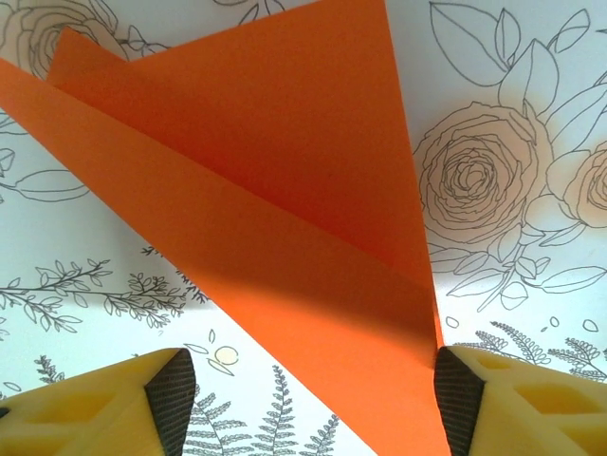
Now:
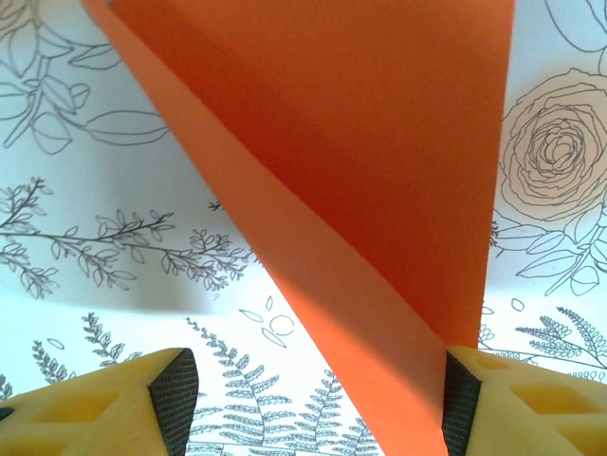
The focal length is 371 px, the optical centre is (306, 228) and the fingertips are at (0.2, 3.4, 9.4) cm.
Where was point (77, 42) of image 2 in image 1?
out of view
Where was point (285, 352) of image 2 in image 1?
[233, 380]
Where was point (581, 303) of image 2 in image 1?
[514, 316]
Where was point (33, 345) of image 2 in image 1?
out of view
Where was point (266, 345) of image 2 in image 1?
[214, 374]
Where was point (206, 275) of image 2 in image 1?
[148, 315]
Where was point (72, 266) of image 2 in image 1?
[19, 314]
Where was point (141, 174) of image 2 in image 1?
[73, 227]
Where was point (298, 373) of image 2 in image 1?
[249, 398]
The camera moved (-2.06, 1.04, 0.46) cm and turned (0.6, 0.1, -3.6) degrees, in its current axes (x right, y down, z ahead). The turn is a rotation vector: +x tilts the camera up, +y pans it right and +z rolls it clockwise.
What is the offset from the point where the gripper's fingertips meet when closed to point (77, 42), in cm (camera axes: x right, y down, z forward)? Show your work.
Match in image 1: out of view, so can't triangulate
Estimated depth ≈ 8.2 cm
Right of the camera = (x - centre x) × depth / focal length = (77 - 306) × 8.2 / 371 = -5.1 cm
Down from the camera = (y - centre y) × depth / focal length = (42 - 228) × 8.2 / 371 = -4.1 cm
Offset = (right, down, depth) - fingertips = (-5.1, -4.1, 8.2) - (0.2, 3.4, 9.4) = (-5.3, -7.5, -1.2) cm
Is that point where the fingertips would close? no
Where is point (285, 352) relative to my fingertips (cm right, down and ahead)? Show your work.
Match in image 1: (233, 380)
Lens distortion: small
With the camera's turn undone = (233, 380) rotated by (-0.6, -0.1, 3.6) degrees = (222, 380)
Disparity in x = 222 - 285 = -63 px
Pixels from centre = 222 - 306 = -84 px
Depth = (focal length × move right - pixels from centre × move ahead) / disparity = (371 × (-2.06) - (-84) × 0.46) / (-63) = (-764.26 - (-38.64)) / (-63) = -725.62 / (-63) = 11.5 cm
Right of the camera = (x - centre x) × depth / focal length = (285 - 306) × 11.5 / 371 = -0.7 cm
Down from the camera = (y - centre y) × depth / focal length = (352 - 228) × 11.5 / 371 = 3.8 cm
Offset = (right, down, depth) - fingertips = (-0.7, 3.8, 11.5) - (0.2, 3.4, 9.4) = (-0.9, 0.4, 2.1) cm
Is that point where the fingertips would close? no
